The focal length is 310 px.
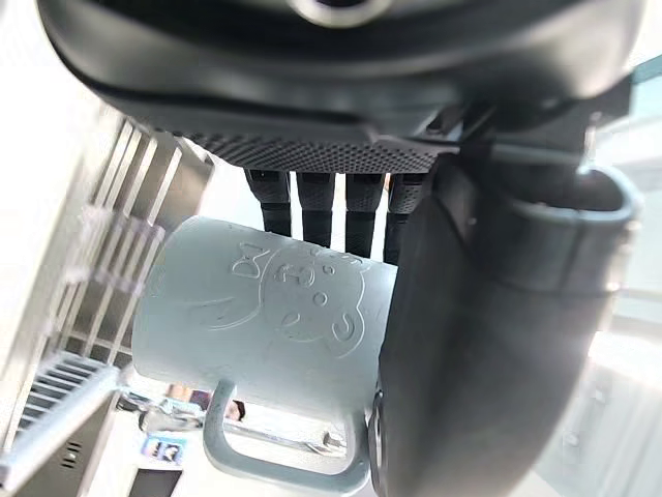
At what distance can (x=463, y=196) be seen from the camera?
0.05 metres

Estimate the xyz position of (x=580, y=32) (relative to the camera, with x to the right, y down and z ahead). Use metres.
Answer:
(0.028, -0.028, 0.036)

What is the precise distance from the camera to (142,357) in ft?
0.35

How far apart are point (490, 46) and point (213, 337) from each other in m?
0.10

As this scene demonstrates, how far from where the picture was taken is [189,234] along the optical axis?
113 mm

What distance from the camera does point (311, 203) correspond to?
5.32 inches

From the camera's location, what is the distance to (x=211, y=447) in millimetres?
100

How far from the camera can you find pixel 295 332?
0.344ft

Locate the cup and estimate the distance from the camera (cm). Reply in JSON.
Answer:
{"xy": [270, 321], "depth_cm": 10.6}

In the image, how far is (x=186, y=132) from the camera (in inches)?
2.43

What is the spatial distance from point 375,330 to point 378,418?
0.03 metres

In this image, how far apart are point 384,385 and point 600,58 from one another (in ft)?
0.24

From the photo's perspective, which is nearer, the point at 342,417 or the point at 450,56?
the point at 450,56

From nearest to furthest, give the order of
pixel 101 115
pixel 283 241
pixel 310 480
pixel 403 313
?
1. pixel 403 313
2. pixel 310 480
3. pixel 283 241
4. pixel 101 115

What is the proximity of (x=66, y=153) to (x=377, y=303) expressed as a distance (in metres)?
0.23

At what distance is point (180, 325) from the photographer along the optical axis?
0.10m

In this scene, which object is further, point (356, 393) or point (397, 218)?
point (397, 218)

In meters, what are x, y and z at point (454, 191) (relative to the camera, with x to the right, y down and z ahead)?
(0.018, -0.012, 0.049)
